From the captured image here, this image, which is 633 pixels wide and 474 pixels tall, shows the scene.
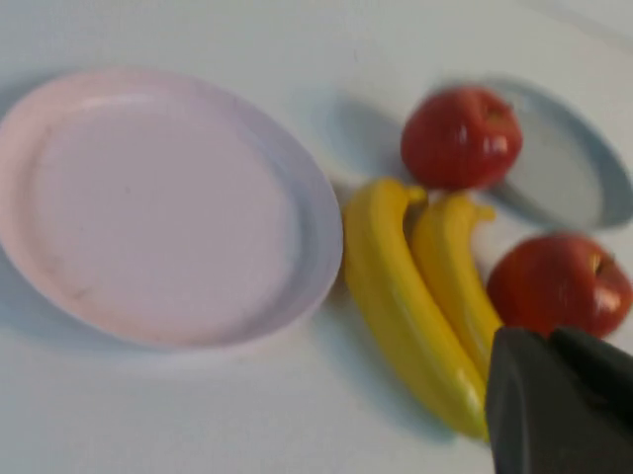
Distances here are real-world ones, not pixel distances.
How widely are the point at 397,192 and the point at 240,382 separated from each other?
156 mm

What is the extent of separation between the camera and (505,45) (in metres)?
0.673

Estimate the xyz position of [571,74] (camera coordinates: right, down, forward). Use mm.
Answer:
(302, -199, 703)

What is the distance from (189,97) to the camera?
370 millimetres

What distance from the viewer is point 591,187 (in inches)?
22.00

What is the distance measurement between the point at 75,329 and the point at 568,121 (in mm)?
503

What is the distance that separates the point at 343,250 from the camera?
1.154 ft

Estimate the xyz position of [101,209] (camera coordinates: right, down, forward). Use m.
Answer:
(-0.110, -0.018, 0.312)

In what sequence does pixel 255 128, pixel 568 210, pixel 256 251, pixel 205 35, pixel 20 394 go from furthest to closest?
pixel 568 210 > pixel 205 35 > pixel 255 128 > pixel 256 251 > pixel 20 394

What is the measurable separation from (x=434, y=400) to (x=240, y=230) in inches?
5.56

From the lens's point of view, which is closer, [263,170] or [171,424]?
[171,424]

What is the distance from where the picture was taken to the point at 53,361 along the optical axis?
0.857 ft

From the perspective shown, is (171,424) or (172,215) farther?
(172,215)

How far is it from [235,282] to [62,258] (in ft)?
0.284

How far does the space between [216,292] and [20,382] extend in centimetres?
10.0

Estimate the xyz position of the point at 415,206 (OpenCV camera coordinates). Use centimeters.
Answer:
(6.8, -2.5, 39.1)

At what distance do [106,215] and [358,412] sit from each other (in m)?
0.166

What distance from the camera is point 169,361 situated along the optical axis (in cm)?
28.3

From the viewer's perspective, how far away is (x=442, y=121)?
0.408 meters

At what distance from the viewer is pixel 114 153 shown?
33.6 cm

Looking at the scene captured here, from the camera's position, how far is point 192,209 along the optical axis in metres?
0.338

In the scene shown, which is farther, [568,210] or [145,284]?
[568,210]

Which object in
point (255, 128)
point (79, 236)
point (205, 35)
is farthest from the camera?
point (205, 35)
